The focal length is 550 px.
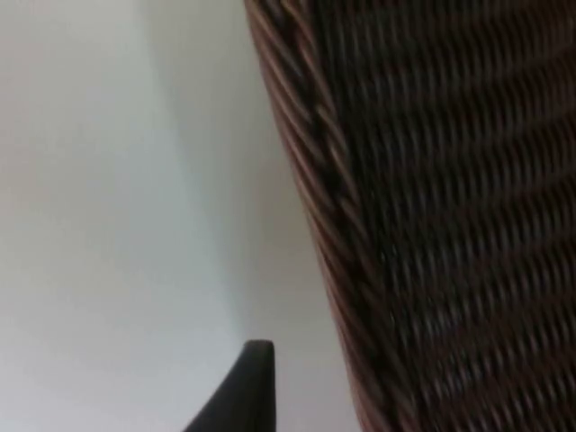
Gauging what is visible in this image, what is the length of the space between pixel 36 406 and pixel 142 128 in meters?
0.101

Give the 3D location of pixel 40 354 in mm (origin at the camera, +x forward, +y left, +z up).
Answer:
(186, 84, -43)

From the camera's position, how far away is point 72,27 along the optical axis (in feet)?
0.633

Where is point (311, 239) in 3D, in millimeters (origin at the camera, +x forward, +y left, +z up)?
(214, -8, -5)

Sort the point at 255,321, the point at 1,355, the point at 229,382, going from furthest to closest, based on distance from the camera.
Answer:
1. the point at 255,321
2. the point at 1,355
3. the point at 229,382

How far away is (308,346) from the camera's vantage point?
0.212 meters

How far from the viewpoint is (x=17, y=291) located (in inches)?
7.27

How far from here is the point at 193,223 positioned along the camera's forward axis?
7.95 inches

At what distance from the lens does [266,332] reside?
0.208 m

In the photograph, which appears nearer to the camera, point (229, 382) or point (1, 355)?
point (229, 382)

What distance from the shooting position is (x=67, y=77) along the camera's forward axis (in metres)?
0.192

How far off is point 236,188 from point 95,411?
0.301 ft

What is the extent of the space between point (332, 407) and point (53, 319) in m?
0.107

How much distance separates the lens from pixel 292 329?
211 mm

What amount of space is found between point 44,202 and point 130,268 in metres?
0.036

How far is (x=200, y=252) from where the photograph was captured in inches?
7.96

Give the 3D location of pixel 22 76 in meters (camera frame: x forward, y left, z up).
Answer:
(0.188, 0.091, 0.051)

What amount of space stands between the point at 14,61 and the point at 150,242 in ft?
0.247

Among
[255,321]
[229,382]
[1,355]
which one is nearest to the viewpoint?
[229,382]

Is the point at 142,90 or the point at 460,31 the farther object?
the point at 460,31

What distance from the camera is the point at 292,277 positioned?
0.212m

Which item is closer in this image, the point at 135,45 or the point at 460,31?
the point at 135,45

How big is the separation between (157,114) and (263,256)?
0.064 meters
